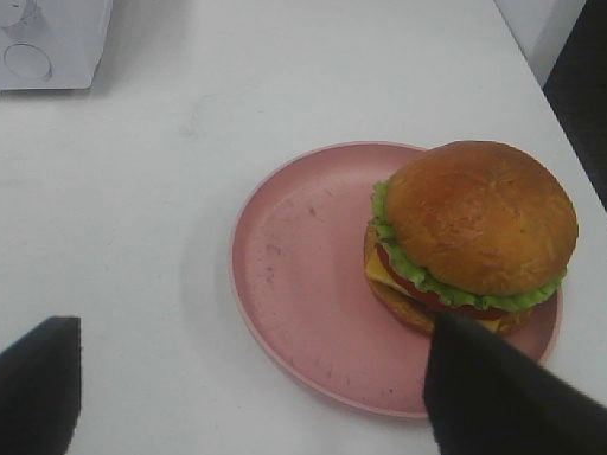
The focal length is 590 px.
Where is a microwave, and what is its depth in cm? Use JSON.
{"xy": [13, 10], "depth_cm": 43.2}
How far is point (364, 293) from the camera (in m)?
0.39
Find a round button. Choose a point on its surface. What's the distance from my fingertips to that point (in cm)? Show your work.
Where the fingertips would meet: pixel (255, 356), depth ≈ 12.0 cm
Round button: pixel (26, 61), depth ≈ 48.7 cm
Forward = object depth − fingertip depth = 48.7 − 12.0 = 36.7 cm
Right of the fingertips ≈ -18.7 cm
Down from the fingertips ≈ -14.7 cm
Total distance = √(forward² + right² + down²) = √(36.7² + (-18.7)² + (-14.7)²) = 43.7 cm
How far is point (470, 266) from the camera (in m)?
0.31
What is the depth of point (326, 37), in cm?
58.2
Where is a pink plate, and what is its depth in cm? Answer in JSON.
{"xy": [311, 309], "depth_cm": 38.0}
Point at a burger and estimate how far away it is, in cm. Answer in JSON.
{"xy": [472, 232], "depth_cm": 30.9}
